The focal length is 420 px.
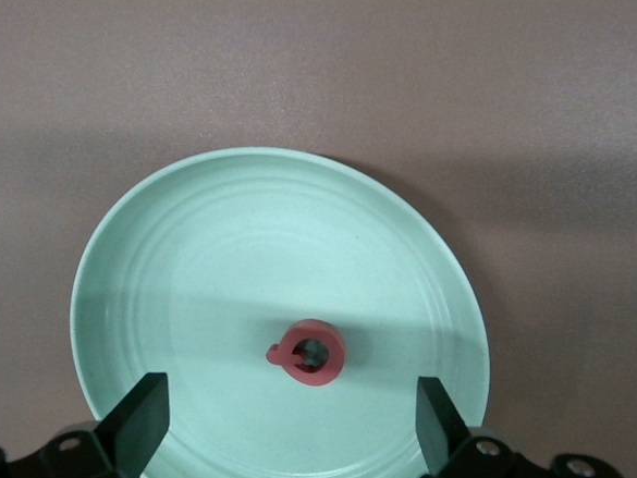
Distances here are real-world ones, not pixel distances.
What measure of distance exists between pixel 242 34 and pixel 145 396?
0.156 metres

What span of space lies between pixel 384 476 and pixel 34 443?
221 mm

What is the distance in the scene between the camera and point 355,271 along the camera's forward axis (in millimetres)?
201

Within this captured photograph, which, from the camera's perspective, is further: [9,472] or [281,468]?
[281,468]

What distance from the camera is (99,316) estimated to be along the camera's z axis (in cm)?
21.7

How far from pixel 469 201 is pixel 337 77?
3.23 inches

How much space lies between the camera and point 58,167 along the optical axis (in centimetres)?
22.2

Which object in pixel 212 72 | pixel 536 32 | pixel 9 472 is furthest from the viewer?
pixel 212 72

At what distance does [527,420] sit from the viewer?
208 mm

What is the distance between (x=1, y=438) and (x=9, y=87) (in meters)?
0.217

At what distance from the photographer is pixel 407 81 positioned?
0.603ft

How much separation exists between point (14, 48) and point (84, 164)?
0.066 metres

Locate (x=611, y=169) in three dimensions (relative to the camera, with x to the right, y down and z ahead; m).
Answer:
(0.125, -0.030, 0.178)

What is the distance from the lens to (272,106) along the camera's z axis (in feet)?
0.643

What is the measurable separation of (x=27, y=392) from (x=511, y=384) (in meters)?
0.280

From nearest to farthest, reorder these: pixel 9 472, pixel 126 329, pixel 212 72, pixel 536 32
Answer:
pixel 9 472, pixel 536 32, pixel 212 72, pixel 126 329

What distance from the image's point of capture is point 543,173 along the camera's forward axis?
183mm

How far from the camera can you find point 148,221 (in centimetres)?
20.7

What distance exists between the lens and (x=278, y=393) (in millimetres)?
223

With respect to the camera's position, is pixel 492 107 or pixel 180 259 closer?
pixel 492 107

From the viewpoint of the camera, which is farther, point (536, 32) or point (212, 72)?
point (212, 72)

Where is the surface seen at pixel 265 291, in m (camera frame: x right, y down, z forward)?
(-0.027, 0.026, 0.212)

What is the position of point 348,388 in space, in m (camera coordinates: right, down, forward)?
(0.016, 0.076, 0.215)
